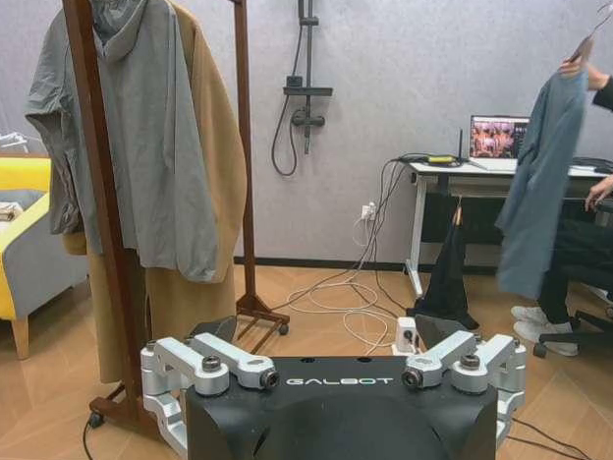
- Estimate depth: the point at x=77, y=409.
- 131.8cm.
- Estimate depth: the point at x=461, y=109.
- 221.8cm.
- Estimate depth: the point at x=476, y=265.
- 248.9cm.
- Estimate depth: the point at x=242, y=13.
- 143.6cm.
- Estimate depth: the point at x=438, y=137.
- 227.1cm.
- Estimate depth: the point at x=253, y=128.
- 232.8cm.
